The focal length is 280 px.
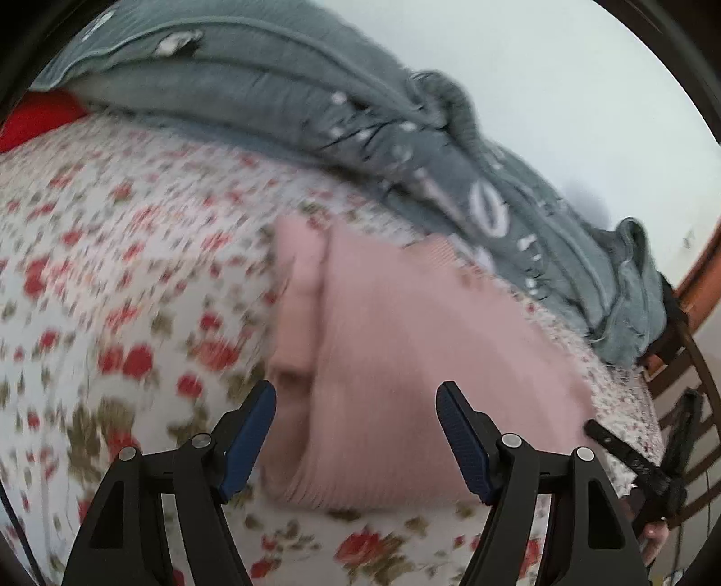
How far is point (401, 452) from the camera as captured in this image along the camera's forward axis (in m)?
0.114

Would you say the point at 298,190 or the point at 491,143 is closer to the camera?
the point at 298,190

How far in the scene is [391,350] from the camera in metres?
0.150

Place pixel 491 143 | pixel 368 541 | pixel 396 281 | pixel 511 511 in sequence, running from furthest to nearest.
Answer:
pixel 491 143 > pixel 396 281 > pixel 368 541 > pixel 511 511

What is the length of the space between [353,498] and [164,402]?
93 mm

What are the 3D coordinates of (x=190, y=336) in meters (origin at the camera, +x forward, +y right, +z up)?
(0.126, -0.086, -0.012)

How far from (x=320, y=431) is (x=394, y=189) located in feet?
1.150

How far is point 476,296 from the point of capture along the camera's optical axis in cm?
28.6

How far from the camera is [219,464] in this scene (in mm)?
63

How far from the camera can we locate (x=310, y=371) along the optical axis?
0.422ft

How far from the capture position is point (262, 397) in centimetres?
9.7

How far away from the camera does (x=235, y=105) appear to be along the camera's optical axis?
0.257m

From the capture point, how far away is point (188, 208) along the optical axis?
0.189 m

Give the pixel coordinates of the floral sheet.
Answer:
(112, 293)

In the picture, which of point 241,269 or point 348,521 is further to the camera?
point 241,269

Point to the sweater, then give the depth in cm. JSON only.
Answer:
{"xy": [405, 360], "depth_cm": 14.9}

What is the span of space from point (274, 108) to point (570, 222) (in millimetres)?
573

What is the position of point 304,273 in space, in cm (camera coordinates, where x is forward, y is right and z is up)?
(17.3, -3.3, 2.5)

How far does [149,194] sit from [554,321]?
627 millimetres

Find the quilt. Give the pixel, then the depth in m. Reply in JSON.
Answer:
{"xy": [383, 135], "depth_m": 0.301}
